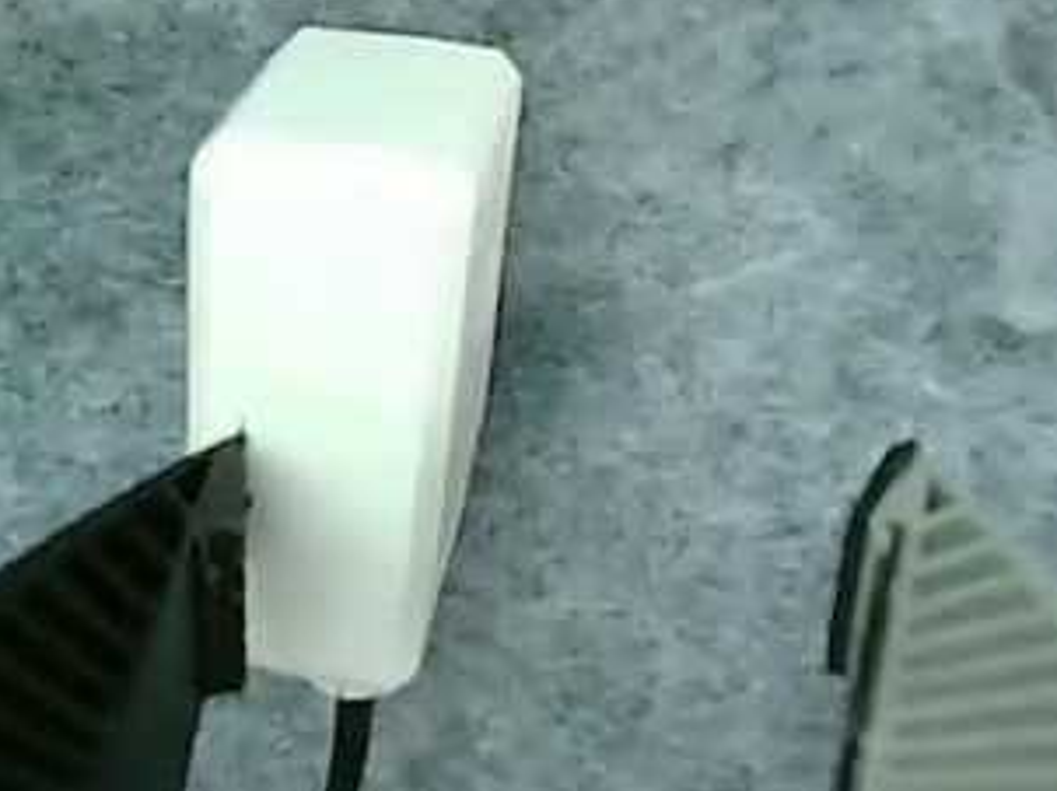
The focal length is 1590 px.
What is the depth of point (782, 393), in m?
0.137
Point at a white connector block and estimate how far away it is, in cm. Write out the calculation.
Position in the image: (348, 341)
Edges: (290, 677), (369, 31)
Size in the image = √((369 - 290)² + (677 - 31)²) = 651 px
True size ≈ 5.4 cm
Distance from the camera = focal length × true size / size in the image = 1590 × 5.4 / 651 = 13.2 cm
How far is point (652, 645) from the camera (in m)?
0.148
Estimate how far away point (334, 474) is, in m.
0.125
